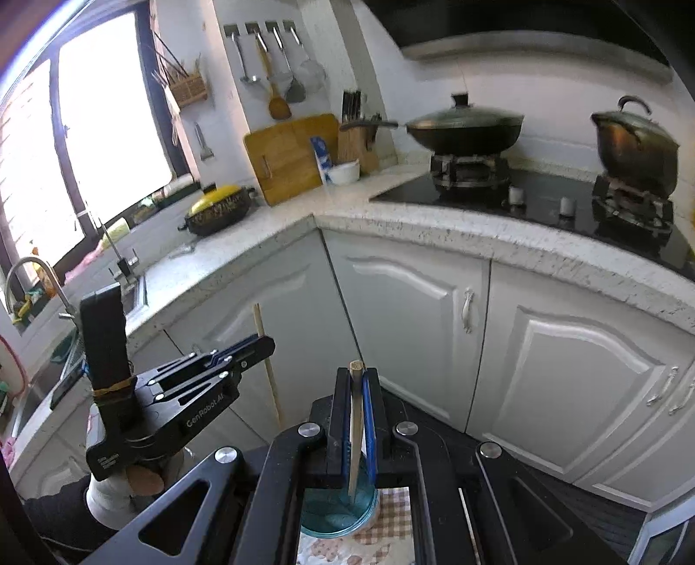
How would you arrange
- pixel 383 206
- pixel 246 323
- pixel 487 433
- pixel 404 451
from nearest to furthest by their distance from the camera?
pixel 404 451
pixel 383 206
pixel 246 323
pixel 487 433

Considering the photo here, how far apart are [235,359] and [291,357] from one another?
598 millimetres

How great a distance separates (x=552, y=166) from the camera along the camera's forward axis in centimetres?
56.9

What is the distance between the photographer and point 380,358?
0.909 meters

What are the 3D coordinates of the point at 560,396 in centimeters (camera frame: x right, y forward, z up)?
(44.1, 41.1, -18.3)

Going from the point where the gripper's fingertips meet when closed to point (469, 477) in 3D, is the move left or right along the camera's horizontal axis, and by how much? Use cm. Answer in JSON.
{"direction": "right", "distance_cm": 3.2}

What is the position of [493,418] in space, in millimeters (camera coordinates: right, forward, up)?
(402, 631, -307)

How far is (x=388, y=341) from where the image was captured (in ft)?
2.621

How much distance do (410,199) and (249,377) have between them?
60.7 cm

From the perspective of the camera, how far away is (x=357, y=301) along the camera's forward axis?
789mm

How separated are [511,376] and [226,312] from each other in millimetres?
668

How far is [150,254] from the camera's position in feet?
2.695

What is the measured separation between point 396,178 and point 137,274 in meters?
0.964

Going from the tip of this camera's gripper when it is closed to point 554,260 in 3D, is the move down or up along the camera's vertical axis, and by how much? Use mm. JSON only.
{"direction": "up", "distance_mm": 103}

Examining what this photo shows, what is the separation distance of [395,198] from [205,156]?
830mm

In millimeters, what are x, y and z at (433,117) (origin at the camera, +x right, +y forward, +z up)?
(200, 503, 463)

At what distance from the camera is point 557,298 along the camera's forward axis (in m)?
0.331

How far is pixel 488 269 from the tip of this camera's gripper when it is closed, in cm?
37.9

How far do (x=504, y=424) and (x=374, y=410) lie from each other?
2.385 feet

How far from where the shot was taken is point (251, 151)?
29.02 inches

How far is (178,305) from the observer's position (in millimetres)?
477

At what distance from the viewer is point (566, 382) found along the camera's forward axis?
0.387 m

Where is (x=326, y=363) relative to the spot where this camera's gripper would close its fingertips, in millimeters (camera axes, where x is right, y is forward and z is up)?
(-83, 768, -151)

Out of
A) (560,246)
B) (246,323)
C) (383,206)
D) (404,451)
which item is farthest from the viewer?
(246,323)

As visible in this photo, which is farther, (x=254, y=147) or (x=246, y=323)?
(x=254, y=147)

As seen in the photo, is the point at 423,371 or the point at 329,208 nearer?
the point at 329,208

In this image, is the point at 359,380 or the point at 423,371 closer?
the point at 359,380
